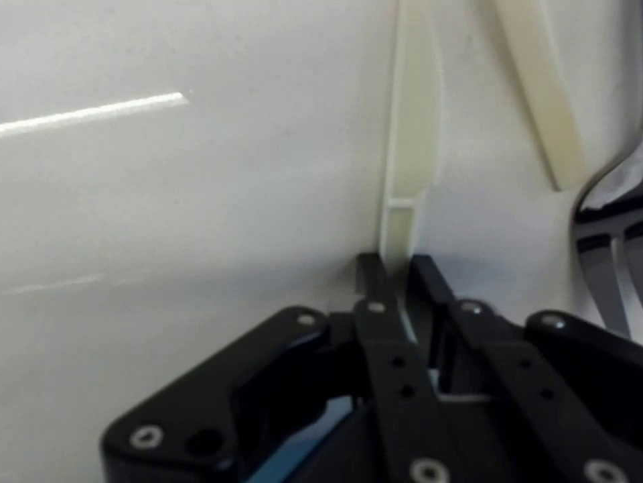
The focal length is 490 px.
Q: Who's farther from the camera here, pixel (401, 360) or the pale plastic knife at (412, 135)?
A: pale plastic knife at (412, 135)
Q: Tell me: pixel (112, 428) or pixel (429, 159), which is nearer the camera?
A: pixel (112, 428)
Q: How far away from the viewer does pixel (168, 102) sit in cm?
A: 14.8
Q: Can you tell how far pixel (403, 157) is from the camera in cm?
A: 15.8
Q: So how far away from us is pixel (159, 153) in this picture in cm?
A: 15.5
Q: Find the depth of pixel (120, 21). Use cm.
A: 13.8
